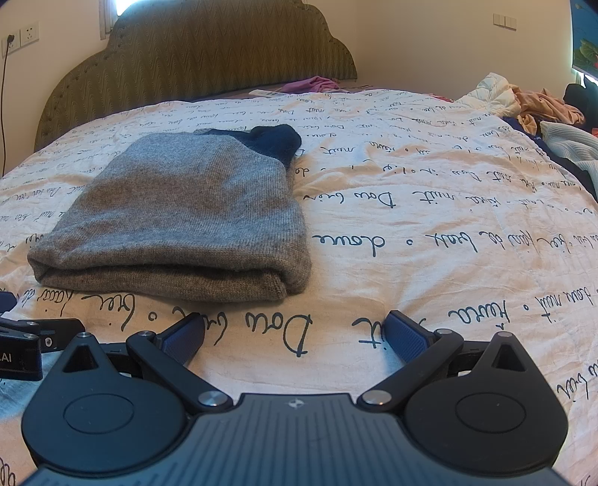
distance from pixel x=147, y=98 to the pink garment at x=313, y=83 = 67.9 cm
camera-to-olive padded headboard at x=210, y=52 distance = 99.4 cm
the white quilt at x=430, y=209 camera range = 20.5 cm
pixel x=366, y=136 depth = 35.8 cm
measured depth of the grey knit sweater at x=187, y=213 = 17.4 cm
